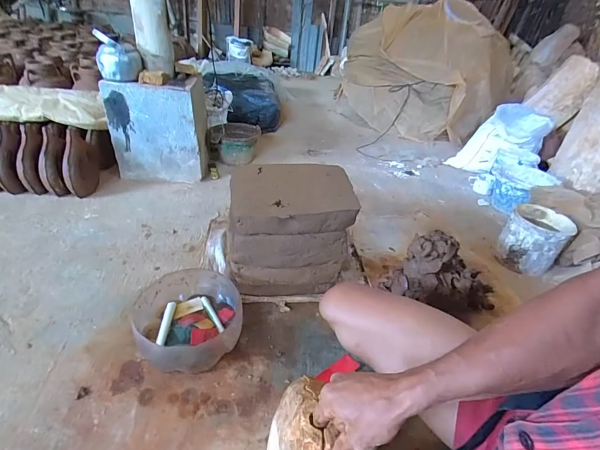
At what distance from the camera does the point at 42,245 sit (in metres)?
1.00

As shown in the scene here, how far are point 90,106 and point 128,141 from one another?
10.22 inches

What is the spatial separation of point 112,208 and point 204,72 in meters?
1.35

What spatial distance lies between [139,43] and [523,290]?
63.64 inches

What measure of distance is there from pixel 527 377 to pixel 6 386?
0.90 metres

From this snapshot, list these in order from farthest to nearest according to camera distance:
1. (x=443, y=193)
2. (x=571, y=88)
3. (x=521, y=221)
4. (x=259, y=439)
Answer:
1. (x=571, y=88)
2. (x=443, y=193)
3. (x=521, y=221)
4. (x=259, y=439)

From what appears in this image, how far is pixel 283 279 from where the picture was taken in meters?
0.86

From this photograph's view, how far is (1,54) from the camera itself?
1.83 metres

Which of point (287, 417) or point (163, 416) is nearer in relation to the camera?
point (287, 417)

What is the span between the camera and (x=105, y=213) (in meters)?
1.19

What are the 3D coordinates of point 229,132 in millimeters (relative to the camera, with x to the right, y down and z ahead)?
(-365, -479, 1663)

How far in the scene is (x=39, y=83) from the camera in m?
1.67

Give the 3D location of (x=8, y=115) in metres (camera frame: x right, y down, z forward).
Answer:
(-1.184, -0.443, 1.272)

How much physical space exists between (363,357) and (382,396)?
8.91 inches

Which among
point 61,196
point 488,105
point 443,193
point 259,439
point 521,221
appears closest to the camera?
point 259,439

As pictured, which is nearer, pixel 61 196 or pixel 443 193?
pixel 61 196

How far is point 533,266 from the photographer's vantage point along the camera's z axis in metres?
1.07

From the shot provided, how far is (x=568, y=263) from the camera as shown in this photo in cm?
108.6

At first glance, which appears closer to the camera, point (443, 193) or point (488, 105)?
point (443, 193)

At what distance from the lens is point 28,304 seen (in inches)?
32.06

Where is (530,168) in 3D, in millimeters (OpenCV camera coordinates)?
(995, -245, 1438)

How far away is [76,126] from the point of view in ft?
4.34

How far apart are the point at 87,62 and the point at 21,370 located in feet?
6.02
